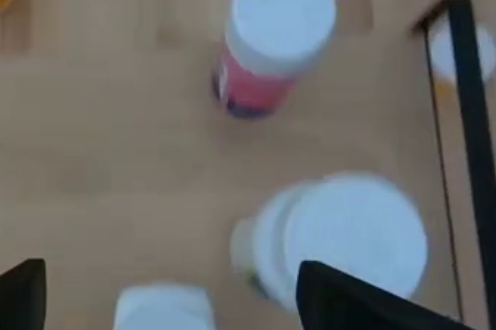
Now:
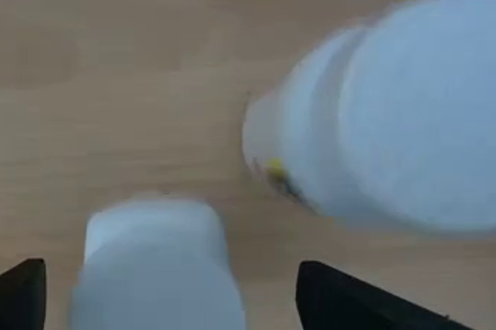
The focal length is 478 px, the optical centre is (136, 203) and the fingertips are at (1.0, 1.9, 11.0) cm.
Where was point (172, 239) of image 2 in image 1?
[176, 309]
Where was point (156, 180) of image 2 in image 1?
[164, 274]
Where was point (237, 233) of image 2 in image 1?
[223, 319]
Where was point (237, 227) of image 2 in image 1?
[223, 315]
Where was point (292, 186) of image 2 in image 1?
[262, 287]
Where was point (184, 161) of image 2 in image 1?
[187, 261]
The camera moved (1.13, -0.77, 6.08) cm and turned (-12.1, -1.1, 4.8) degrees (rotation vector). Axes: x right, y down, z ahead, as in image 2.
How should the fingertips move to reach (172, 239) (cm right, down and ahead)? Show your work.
Match in image 1: (176, 309)
Lens distortion: small
Corrected for the turn = (176, 309) rotated by (12.1, 1.1, -4.8) degrees = (189, 203)
Disparity in y = 203 - 239 = -36 px
Pixels from centre = 203 - 203 = 0 px
Depth = (focal length * move down - pixels from centre * move ahead) / disparity = (478 * (-0.77) - 0 * 6.08) / (-36) = (-368.06 - 0) / (-36) = -368.06 / (-36) = 10.2 cm
Right of the camera = (x - centre x) * depth / focal length = (172 - 136) * 10.2 / 478 = 0.8 cm
Down from the camera = (y - centre y) * depth / focal length = (239 - 203) * 10.2 / 478 = 0.8 cm
From the fingertips = (right, down, depth) - fingertips = (0.8, 0.8, 10.2) - (1.0, 1.9, 11.0) = (-0.2, -1.1, -0.8) cm
Between the fingers? maybe
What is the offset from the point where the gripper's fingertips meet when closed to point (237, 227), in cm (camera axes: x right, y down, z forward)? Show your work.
Match in image 1: (223, 315)
Lens distortion: small
Corrected for the turn = (223, 315) rotated by (12.1, 1.1, -4.8) degrees = (235, 205)
Disparity in y = 205 - 227 = -22 px
Pixels from centre = 205 - 203 = 2 px
Depth = (focal length * move down - pixels from centre * move ahead) / disparity = (478 * (-0.77) - 2 * 6.08) / (-22) = (-368.06 - 12.16) / (-22) = -380.22 / (-22) = 17.3 cm
Right of the camera = (x - centre x) * depth / focal length = (237 - 136) * 17.3 / 478 = 3.7 cm
Down from the camera = (y - centre y) * depth / focal length = (227 - 203) * 17.3 / 478 = 0.9 cm
From the fingertips = (right, down, depth) - fingertips = (3.7, 0.9, 17.3) - (1.0, 1.9, 11.0) = (2.7, -1.0, 6.3) cm
Between the fingers? no
